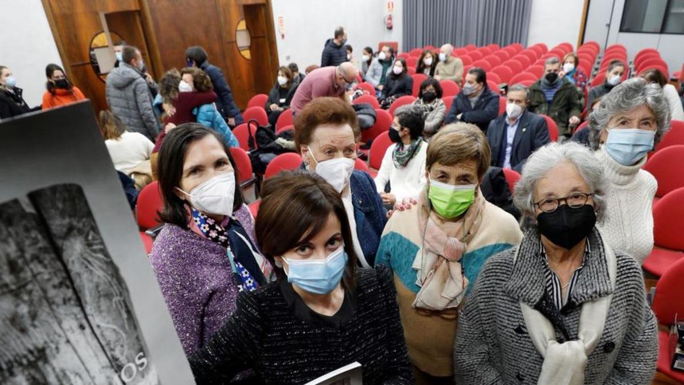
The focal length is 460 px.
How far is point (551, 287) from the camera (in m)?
1.060
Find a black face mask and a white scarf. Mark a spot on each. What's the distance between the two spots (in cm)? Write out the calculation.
Black face mask: pixel (567, 225), depth ≈ 101.5 cm
White scarf: pixel (574, 351), depth ≈ 98.3 cm
Offset across the image ≈ 27.0 cm
Depth offset = 101.5 − 98.3 = 3.2 cm
Distance = √(offset across the image² + depth offset²) = √(27.0² + 3.2²) = 27.2 cm
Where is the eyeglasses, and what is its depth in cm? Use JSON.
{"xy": [568, 200], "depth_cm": 106.1}
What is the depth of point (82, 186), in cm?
45.3
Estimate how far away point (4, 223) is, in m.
0.423
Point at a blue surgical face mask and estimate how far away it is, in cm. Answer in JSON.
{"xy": [317, 272], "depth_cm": 91.9}
